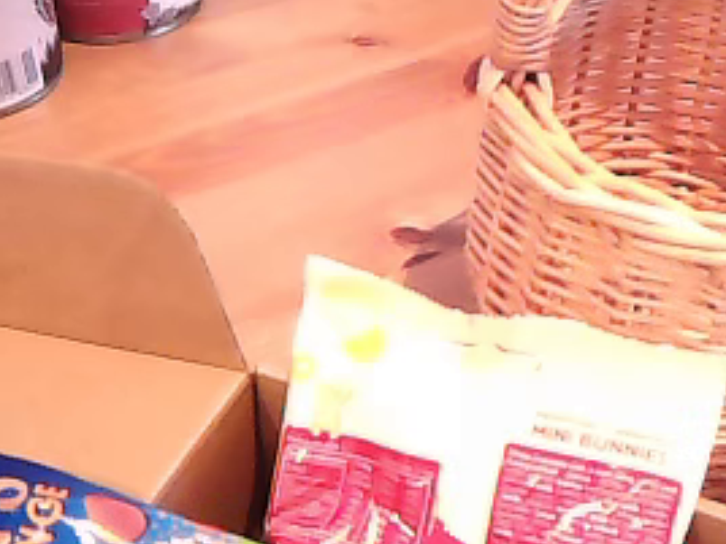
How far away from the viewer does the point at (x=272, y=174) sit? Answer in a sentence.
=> The distance from the camera to the point at (x=272, y=174) is 0.565 metres.
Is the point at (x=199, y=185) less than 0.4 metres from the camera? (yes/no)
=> No.
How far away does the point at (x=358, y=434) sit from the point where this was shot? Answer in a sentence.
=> The estimated depth of the point at (x=358, y=434) from the camera is 0.351 metres.
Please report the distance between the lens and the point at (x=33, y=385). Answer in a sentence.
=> The estimated depth of the point at (x=33, y=385) from the camera is 0.370 metres.
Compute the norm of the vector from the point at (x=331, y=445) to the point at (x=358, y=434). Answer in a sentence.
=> The Euclidean distance from the point at (x=331, y=445) to the point at (x=358, y=434) measures 0.009 metres.
